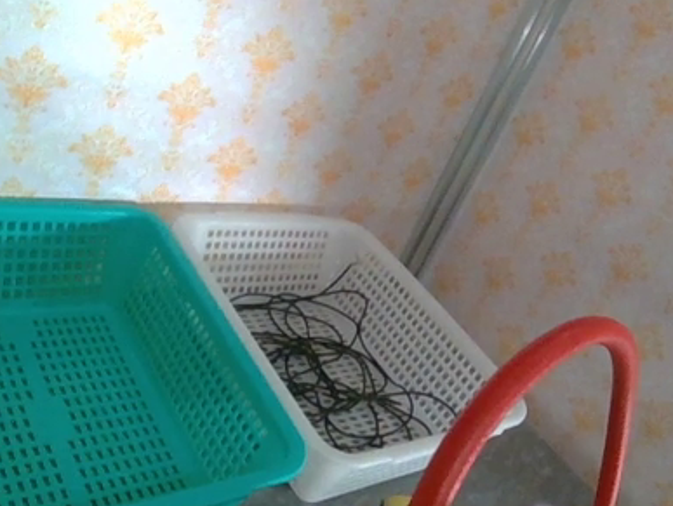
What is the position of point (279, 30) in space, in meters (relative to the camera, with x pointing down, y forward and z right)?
(-0.219, 0.690, -0.056)

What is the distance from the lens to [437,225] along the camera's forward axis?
989 millimetres

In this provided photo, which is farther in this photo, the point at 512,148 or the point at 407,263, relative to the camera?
the point at 407,263

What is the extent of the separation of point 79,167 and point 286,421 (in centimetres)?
32.3

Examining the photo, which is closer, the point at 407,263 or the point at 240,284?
the point at 240,284

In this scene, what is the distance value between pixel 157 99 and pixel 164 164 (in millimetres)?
74

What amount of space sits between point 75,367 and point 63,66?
265 mm

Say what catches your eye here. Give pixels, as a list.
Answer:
- red cable (506, 381)

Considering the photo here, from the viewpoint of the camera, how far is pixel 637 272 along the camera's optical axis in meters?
0.780

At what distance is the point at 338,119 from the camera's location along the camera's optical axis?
805 mm

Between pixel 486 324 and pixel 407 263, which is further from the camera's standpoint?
pixel 407 263

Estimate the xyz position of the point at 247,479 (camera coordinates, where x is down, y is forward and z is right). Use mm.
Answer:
(156, 471, -61)

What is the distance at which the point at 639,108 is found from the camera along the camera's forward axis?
774 millimetres

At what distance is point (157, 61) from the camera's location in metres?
0.643

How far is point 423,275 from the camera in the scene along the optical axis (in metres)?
1.036

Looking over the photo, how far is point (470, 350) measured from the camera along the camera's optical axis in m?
0.739

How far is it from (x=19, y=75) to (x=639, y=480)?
0.773 meters

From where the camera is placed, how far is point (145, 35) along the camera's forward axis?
622 mm
